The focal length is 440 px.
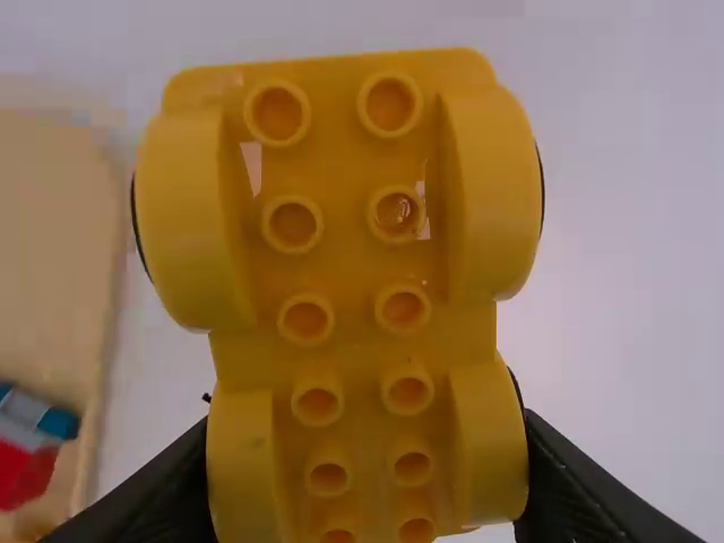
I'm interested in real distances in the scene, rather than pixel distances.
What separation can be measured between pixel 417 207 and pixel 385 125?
1.3 centimetres

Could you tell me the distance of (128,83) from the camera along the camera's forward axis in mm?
199

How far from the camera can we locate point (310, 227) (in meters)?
0.068

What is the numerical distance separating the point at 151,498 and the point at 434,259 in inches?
2.13

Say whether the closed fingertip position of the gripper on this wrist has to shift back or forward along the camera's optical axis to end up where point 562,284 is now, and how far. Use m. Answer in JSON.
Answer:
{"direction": "forward", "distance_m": 0.110}

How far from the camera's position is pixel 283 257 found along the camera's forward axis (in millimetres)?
70

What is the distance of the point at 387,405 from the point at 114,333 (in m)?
0.194

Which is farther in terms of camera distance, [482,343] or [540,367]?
[540,367]

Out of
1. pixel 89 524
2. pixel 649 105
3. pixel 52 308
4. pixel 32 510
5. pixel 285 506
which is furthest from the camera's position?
pixel 32 510

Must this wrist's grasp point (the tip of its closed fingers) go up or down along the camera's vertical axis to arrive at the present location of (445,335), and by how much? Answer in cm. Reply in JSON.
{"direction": "up", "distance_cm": 2.4}

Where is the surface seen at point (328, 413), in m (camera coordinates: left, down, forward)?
(0.007, 0.024, 0.077)

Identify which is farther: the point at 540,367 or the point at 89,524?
the point at 540,367

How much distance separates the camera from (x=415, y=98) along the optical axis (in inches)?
2.53

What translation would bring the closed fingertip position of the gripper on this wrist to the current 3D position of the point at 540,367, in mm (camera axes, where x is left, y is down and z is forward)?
(-81, 10, 117)

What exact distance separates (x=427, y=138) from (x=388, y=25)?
0.493ft

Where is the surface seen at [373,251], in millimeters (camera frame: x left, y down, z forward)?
(0, -4, 71)

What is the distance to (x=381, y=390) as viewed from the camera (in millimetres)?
76

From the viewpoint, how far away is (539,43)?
18.9cm

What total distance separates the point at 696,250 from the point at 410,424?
189mm

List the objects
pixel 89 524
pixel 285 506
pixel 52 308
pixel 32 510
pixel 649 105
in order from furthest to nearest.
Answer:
pixel 32 510, pixel 52 308, pixel 649 105, pixel 285 506, pixel 89 524

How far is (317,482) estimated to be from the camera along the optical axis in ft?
0.208

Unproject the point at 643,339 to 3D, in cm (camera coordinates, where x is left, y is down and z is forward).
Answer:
(-12.9, 3.0, 20.8)

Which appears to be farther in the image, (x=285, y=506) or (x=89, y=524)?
(x=285, y=506)

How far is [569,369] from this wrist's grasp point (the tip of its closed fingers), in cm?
15.1

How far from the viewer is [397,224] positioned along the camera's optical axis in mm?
70

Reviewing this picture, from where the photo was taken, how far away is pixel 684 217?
19.8 centimetres

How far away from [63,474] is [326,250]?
0.815 feet
